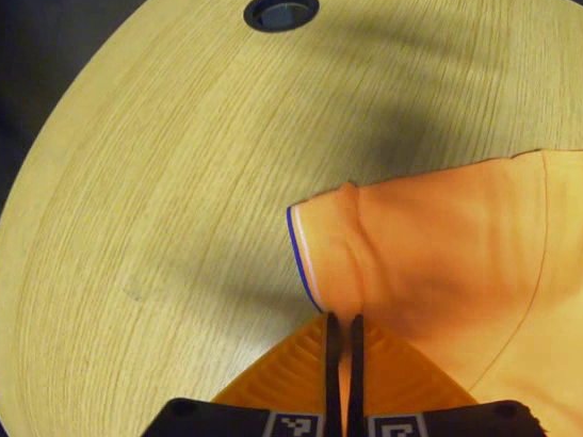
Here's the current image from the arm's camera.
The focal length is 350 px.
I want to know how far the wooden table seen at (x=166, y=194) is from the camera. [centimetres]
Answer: 18.8 centimetres
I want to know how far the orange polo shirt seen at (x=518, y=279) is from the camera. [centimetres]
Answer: 14.5 centimetres
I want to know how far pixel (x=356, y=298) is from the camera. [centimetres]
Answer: 15.8 centimetres
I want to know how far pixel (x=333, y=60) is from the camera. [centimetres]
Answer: 18.9 centimetres
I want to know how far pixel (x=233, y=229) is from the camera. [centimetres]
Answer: 17.7 centimetres
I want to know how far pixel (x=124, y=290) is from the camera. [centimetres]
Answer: 18.2 centimetres
